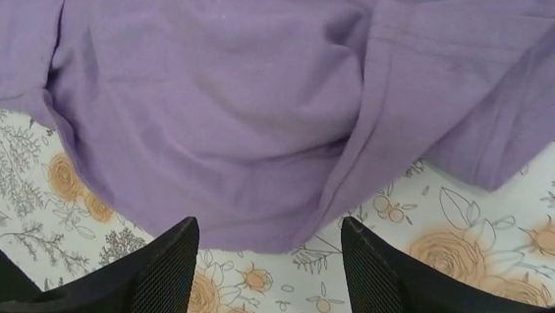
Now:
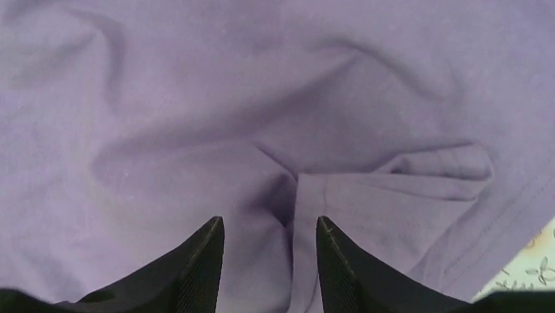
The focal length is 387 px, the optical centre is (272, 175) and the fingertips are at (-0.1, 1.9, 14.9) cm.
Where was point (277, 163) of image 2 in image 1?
[352, 3]
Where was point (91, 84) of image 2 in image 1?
out of view
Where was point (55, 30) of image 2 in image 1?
out of view
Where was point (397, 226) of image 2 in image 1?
[470, 50]
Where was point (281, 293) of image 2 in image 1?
[347, 116]
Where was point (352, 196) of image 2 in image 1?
[426, 21]
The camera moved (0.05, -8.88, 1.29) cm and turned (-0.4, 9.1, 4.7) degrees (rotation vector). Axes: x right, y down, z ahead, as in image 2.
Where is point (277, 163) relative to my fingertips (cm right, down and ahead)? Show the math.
In image 1: (352, 3)
Lens distortion: small
With the camera's turn undone = (352, 3) rotated by (0.4, -9.1, -4.7) degrees = (275, -1)
Shift in y = -1 - 163 = -164 px
Pixels from centre = -1 - 175 = -176 px
Depth = (focal length * move down - pixels from centre * move ahead) / shift = (387 * (-8.88) - (-176) * 1.29) / (-164) = (-3436.56 - (-227.04)) / (-164) = -3209.52 / (-164) = 19.6 cm
Right of the camera = (x - centre x) * depth / focal length = (277 - 272) * 19.6 / 387 = 0.3 cm
Down from the camera = (y - centre y) * depth / focal length = (163 - 175) * 19.6 / 387 = -0.6 cm
Offset = (right, down, depth) - fingertips = (0.3, -0.6, 19.6) - (-0.1, 1.9, 14.9) = (0.4, -2.5, 4.7) cm
If I closed now, would that point be between the fingertips? no
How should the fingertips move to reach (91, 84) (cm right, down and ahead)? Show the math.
In image 1: out of view, so can't triangulate
Depth ~ 18.6 cm
Right of the camera = (x - centre x) * depth / focal length = (91 - 272) * 18.6 / 387 = -8.7 cm
Down from the camera = (y - centre y) * depth / focal length = (84 - 175) * 18.6 / 387 = -4.4 cm
Offset = (right, down, depth) - fingertips = (-8.7, -4.4, 18.6) - (-0.1, 1.9, 14.9) = (-8.6, -6.3, 3.7) cm
If I closed now, would that point be between the fingertips? no
